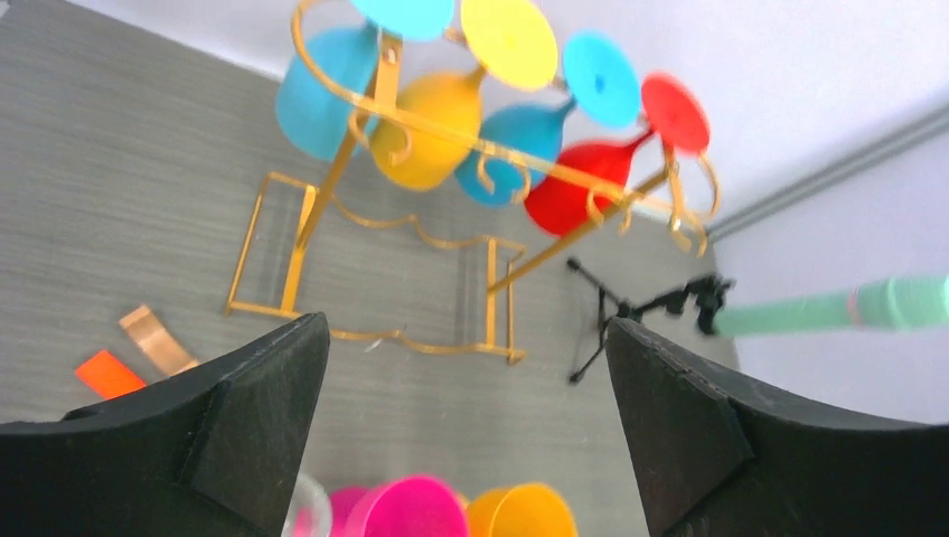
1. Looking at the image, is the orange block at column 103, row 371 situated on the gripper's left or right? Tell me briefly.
Pretty sure it's left.
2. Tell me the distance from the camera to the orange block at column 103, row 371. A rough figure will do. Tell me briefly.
0.41 m or so.
